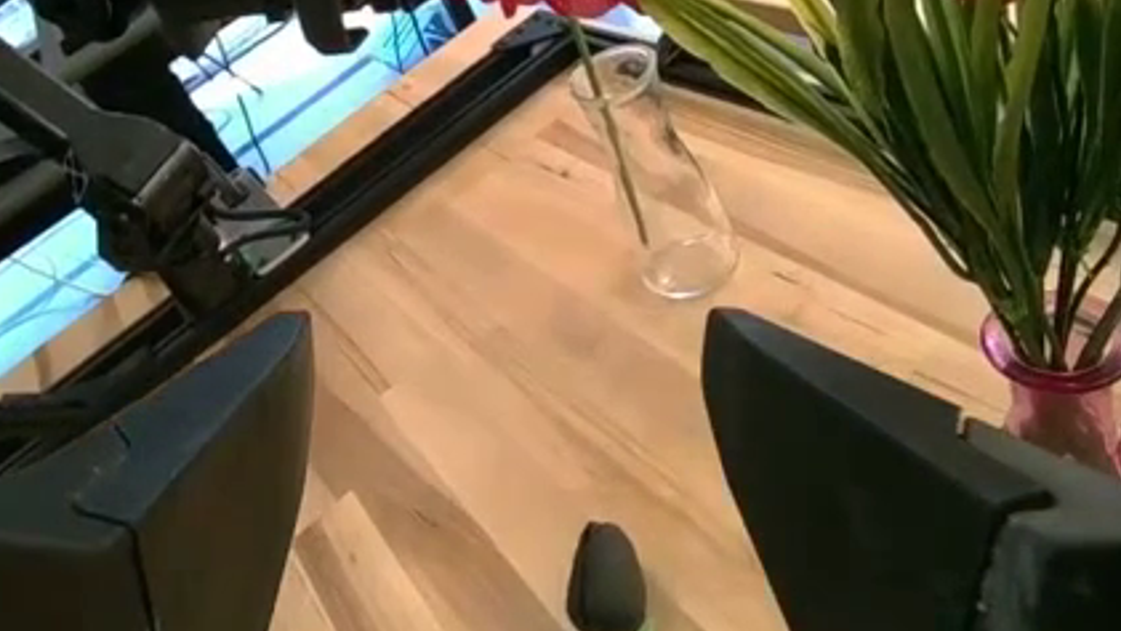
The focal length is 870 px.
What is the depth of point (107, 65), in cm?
92.6
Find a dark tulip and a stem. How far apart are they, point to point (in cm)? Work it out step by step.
Dark tulip: pixel (603, 592), depth ≈ 35.4 cm
Stem: pixel (632, 201), depth ≈ 48.0 cm
Difference in the image plane ≈ 16.5 cm
Depth difference = 48.0 − 35.4 = 12.6 cm
Total distance = √(difference in the image plane² + depth difference²) = √(16.5² + 12.6²) = 20.8 cm
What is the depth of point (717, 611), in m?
0.358
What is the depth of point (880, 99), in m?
0.182
